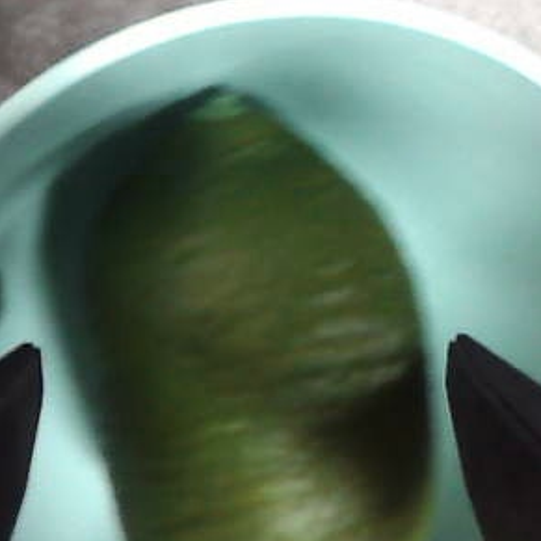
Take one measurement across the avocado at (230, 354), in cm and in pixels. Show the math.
Physical span ≈ 4.6 cm
Edge pixels: (104, 369), (418, 334)
Apparent span = sqrt((418 - 104)^2 + (369 - 334)^2) = 316 px
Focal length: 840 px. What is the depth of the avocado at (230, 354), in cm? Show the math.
Depth = focal length * physical span / apparent span = 840 * 4.6 / 316 = 12.2 cm
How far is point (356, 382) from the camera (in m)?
0.117
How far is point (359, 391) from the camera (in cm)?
11.7
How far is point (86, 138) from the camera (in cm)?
12.9
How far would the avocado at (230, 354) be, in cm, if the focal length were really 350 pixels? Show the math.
Depth = focal length * physical span / apparent span = 350 * 4.6 / 316 = 5.1 cm
